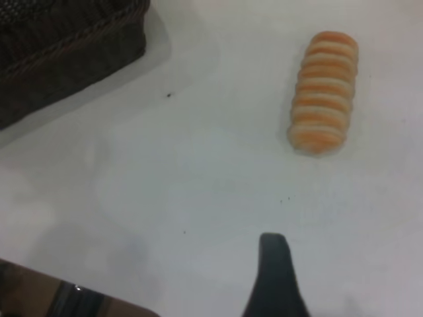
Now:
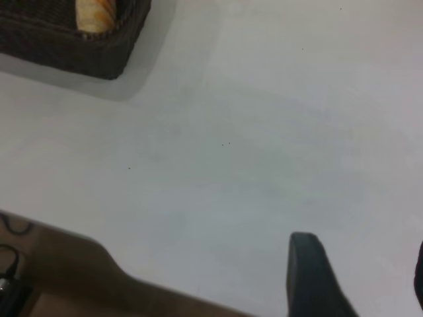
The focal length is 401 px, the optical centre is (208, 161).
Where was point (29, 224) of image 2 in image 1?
[92, 293]
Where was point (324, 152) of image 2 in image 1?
[400, 205]
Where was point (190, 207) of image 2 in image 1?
[250, 274]
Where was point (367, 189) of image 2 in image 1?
out of view
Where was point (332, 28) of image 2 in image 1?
[404, 47]
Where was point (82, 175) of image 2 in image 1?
[139, 241]
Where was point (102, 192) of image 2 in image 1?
[158, 259]
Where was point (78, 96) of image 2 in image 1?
[129, 153]
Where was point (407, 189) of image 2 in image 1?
out of view
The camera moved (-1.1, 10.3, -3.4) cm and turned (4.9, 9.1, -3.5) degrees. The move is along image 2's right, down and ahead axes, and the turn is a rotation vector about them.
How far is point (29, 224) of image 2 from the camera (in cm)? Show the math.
In image 1: (92, 293)
Lens distortion: small
Without the rotation = (92, 293) rotated by (-4.9, -9.1, 3.5) degrees = (4, 332)
Disparity in y = 332 - 224 = 108 px
Pixels from centre = 332 - 161 = 171 px
Depth = (focal length * move down - pixels from centre * move ahead) / disparity = (401 * 10.3 - 171 * (-3.4)) / 108 = (4130.3 - (-581.4)) / 108 = 4711.7 / 108 = 43.6 cm
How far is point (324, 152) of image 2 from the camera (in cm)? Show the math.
In image 1: (400, 205)
Lens distortion: small
Without the rotation = (400, 205) rotated by (-4.9, -9.1, 3.5) degrees = (325, 246)
Disparity in y = 246 - 152 = 94 px
Pixels from centre = 246 - 161 = 85 px
Depth = (focal length * move down - pixels from centre * move ahead) / disparity = (401 * 10.3 - 85 * (-3.4)) / 94 = (4130.3 - (-289)) / 94 = 4419.3 / 94 = 47.0 cm
